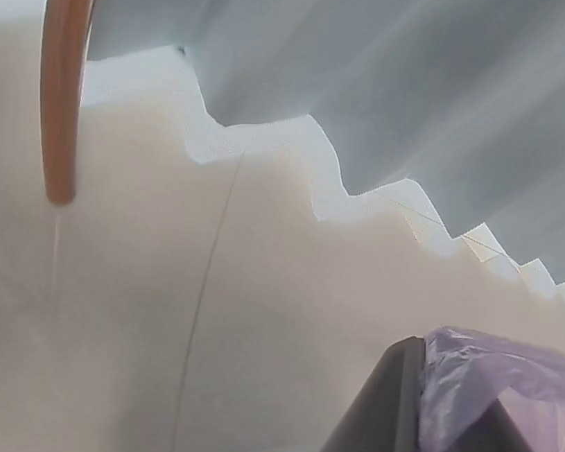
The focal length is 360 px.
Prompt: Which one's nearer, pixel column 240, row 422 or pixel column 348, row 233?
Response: Pixel column 240, row 422

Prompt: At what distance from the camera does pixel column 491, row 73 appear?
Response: Approx. 298 millimetres

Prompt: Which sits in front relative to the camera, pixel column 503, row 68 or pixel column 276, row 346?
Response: Pixel column 503, row 68

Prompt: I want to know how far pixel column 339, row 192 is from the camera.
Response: Approx. 527 millimetres

